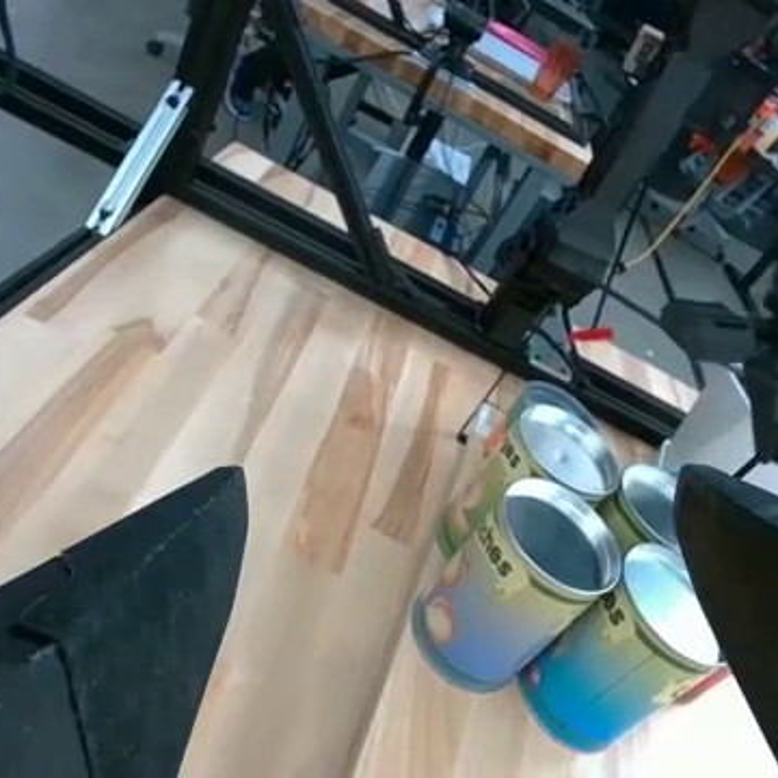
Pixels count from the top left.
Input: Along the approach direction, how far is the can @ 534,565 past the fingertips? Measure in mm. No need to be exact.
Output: 177
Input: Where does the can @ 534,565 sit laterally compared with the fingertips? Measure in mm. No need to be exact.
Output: 45 to the right
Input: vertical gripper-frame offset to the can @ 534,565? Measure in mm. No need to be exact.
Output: 133 down
